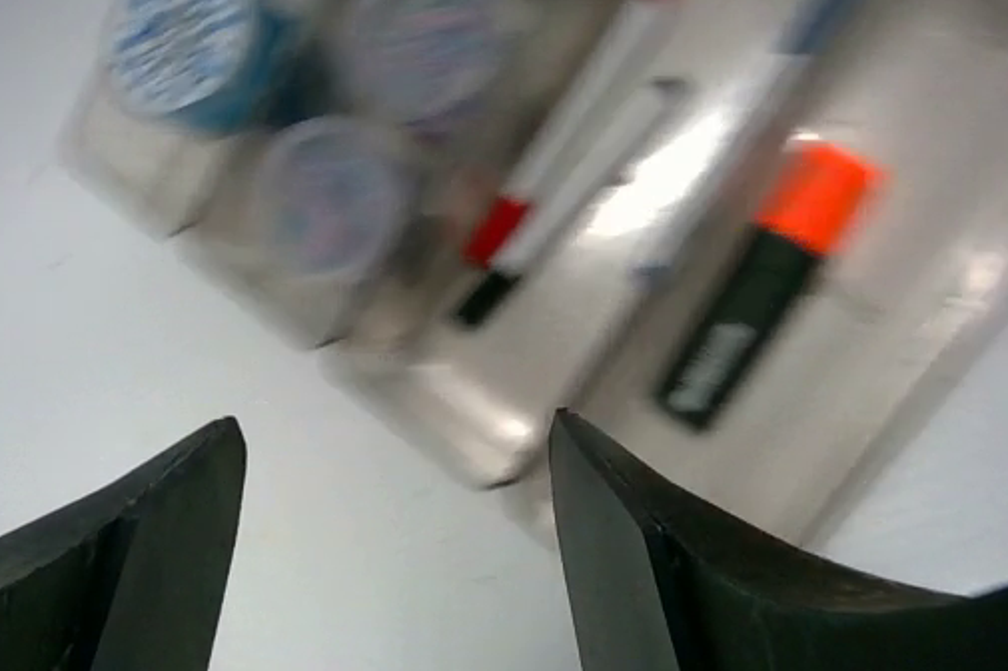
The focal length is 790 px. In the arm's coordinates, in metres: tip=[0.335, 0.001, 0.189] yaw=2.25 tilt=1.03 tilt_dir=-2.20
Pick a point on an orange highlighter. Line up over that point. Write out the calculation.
Orange highlighter: at (811, 208)
Going straight down, the gripper lands at: (587, 419)
Gap right in the picture: about 0.080 m
Gap up in the picture: about 0.067 m
Picture right, in the arm's axes = (cos(yaw), sin(yaw)) = (cos(2.25), sin(2.25)) = (-0.628, 0.778)
Picture up, in the arm's axes = (-sin(yaw), cos(yaw)) = (-0.778, -0.628)
Move = gap right * picture right + gap up * picture up = 0.080 * (-0.628, 0.778) + 0.067 * (-0.778, -0.628) = (-0.102, 0.020) m
Target = tip + move = (0.335, 0.001) + (-0.102, 0.020) = (0.233, 0.021) m
Length of the move = sqrt((-0.102)^2 + 0.020^2) = 0.104 m
Lined up to begin with (within 0.02 m)? 0.104 >= 0.02, so no
